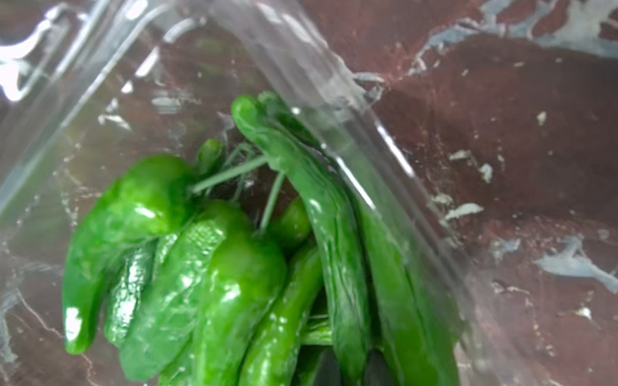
1. Estimate the camera's range to the spot at pixel (305,33). No need to be exact.
The spot at pixel (305,33) lies at roughly 4 inches from the camera.
2. hey which is further back, the spot at pixel (41,346) or the spot at pixel (123,107)
From the camera's viewpoint, the farther of the spot at pixel (41,346) and the spot at pixel (123,107) is the spot at pixel (41,346).
3. Is the distance from the camera to the spot at pixel (117,301) greater than the distance to the spot at pixel (92,349)? Answer yes or no.
No
4. Camera distance of the spot at pixel (219,377)? No need to be exact.
The distance between the lens and the spot at pixel (219,377) is 4 inches.
